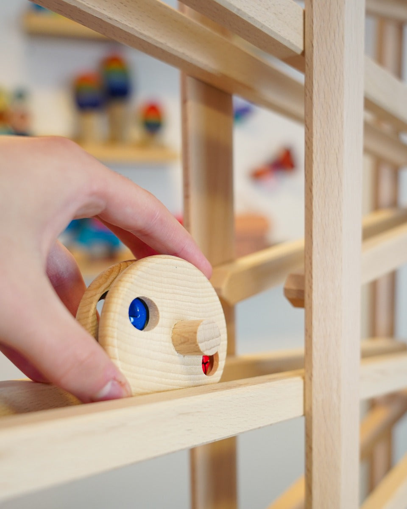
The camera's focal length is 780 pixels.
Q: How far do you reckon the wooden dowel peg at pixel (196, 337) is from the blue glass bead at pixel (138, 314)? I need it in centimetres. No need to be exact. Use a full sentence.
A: The distance from the wooden dowel peg at pixel (196, 337) to the blue glass bead at pixel (138, 314) is 3 centimeters.
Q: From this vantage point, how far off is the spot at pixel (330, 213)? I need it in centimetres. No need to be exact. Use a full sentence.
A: The spot at pixel (330, 213) sits 38 centimeters from the camera.
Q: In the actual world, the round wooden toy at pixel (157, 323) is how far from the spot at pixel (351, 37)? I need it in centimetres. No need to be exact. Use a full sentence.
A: A straight line from the round wooden toy at pixel (157, 323) to the spot at pixel (351, 37) would be 17 centimeters long.
